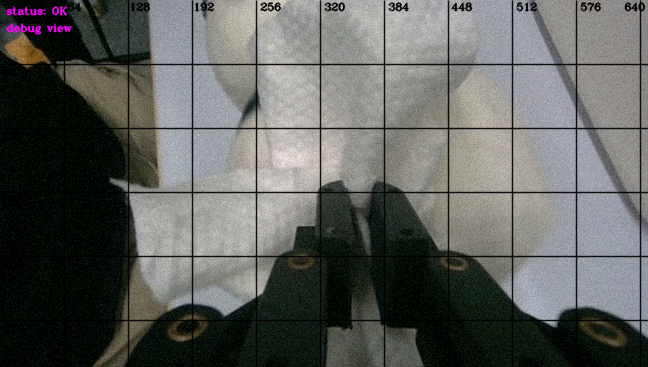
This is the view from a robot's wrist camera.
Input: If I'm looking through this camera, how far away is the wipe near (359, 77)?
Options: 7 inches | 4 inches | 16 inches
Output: 4 inches
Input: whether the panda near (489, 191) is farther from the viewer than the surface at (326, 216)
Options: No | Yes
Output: Yes
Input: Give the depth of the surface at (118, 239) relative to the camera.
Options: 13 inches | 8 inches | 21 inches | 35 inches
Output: 13 inches
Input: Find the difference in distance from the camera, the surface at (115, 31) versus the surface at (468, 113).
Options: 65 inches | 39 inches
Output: 39 inches
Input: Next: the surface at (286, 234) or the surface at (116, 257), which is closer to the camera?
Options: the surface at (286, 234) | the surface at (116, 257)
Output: the surface at (286, 234)
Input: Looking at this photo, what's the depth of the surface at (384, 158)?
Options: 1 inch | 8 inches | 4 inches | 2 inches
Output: 4 inches
